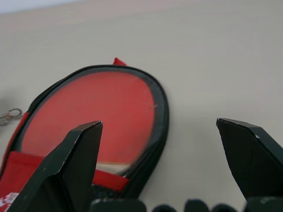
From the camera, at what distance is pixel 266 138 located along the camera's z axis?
2.73 inches

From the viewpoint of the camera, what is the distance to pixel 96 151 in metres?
0.09

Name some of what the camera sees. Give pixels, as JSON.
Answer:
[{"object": "small ring", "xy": [10, 114]}]

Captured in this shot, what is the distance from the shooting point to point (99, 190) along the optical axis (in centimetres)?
12.1

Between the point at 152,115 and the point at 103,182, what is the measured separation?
0.08 m

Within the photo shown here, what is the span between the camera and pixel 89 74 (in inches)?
9.27

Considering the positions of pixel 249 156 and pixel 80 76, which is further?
pixel 80 76

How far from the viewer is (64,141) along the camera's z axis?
2.74 inches

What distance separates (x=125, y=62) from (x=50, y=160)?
0.732ft

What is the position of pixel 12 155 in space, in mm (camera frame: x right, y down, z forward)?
(-127, 50, 173)

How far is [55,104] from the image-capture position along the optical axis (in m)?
0.21

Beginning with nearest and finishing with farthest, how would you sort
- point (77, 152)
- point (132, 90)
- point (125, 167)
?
point (77, 152) → point (125, 167) → point (132, 90)

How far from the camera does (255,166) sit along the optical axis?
0.07 meters

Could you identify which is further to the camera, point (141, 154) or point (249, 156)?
point (141, 154)

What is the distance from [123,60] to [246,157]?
0.23 m

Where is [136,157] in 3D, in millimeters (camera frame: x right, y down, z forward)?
(-2, 45, 150)

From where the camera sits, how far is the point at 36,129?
0.647 ft
